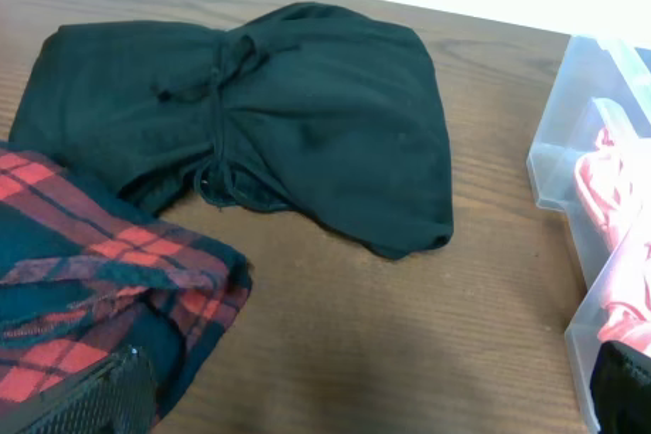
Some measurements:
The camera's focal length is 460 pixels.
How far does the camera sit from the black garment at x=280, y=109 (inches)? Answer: 11 inches
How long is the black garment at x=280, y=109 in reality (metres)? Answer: 0.30 metres
